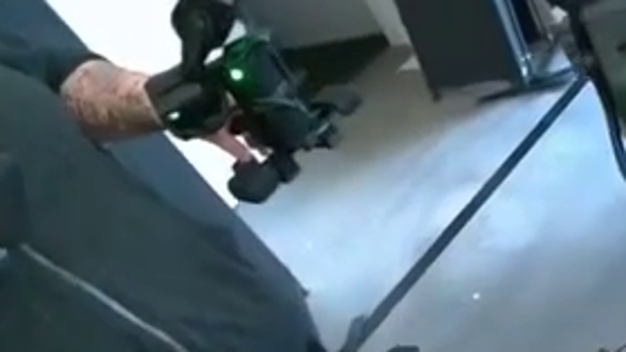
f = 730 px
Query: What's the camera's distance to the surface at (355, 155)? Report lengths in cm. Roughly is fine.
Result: Maybe 337cm.
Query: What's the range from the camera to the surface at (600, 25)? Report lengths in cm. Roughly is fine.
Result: I'd estimate 33cm.
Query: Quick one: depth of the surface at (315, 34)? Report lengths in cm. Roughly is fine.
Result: Approximately 419cm.
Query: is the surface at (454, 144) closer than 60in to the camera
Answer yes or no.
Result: No
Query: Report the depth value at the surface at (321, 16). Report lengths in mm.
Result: About 4072mm.
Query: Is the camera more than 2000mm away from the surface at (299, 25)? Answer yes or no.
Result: Yes
